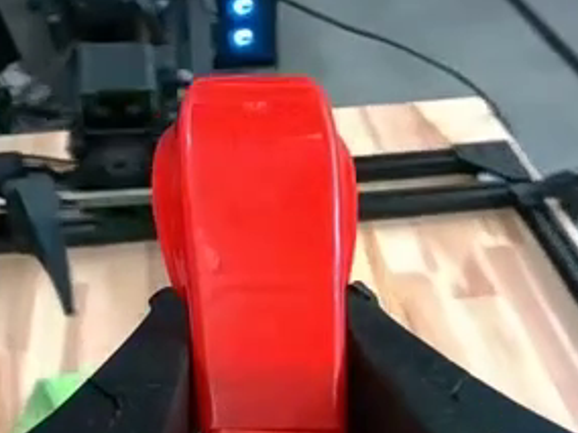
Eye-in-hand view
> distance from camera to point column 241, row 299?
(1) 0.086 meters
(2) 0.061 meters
1
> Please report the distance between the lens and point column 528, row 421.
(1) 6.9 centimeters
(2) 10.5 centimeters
1
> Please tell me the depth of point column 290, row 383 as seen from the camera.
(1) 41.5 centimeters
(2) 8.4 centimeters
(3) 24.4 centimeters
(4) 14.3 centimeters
2
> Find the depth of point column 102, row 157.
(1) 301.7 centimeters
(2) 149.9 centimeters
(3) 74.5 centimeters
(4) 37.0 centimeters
4
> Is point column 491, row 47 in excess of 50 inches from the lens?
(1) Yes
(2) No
1
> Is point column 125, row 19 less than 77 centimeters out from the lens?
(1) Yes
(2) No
1
